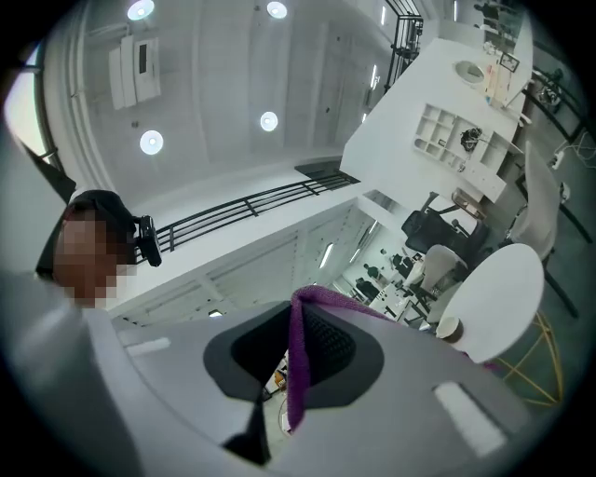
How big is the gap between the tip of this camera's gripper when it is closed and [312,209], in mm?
2322

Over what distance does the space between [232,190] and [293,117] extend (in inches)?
139.37

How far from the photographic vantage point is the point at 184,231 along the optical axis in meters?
2.014

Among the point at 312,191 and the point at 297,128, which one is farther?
the point at 297,128

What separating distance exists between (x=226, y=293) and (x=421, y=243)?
3197mm

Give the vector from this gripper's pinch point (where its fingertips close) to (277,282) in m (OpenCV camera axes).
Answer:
(-0.565, 1.252, 3.536)

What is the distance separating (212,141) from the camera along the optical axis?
10.586ft

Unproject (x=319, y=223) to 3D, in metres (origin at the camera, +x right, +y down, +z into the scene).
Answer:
(0.450, -0.237, 3.085)

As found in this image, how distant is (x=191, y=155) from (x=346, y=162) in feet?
14.261

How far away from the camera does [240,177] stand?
134.31 inches

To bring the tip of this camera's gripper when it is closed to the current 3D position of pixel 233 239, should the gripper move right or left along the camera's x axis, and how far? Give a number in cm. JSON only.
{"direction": "left", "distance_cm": 85.9}

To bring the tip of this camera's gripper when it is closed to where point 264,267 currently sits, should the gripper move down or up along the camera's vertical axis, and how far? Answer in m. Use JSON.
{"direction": "down", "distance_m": 0.637}

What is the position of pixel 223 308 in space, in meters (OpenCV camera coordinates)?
(-1.654, 1.645, 2.684)

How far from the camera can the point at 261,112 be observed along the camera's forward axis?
11.364ft

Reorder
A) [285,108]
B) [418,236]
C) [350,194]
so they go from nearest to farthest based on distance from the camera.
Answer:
[418,236] → [350,194] → [285,108]

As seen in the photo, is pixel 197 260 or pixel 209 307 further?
pixel 209 307

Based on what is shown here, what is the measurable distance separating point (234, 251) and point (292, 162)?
11.495ft

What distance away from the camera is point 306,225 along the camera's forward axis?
233.8 centimetres

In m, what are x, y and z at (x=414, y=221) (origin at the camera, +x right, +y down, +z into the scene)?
(1.198, -0.131, 1.231)

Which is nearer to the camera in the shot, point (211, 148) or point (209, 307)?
point (209, 307)

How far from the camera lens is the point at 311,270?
4.668m

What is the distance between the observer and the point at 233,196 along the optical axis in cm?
284.6

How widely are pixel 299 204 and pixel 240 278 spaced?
1.742 metres

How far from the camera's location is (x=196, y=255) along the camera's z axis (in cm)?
152.6

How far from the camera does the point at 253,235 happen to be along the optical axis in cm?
184.6

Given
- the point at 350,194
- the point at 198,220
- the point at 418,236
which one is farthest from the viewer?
the point at 350,194

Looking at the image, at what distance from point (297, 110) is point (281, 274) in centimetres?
536.4
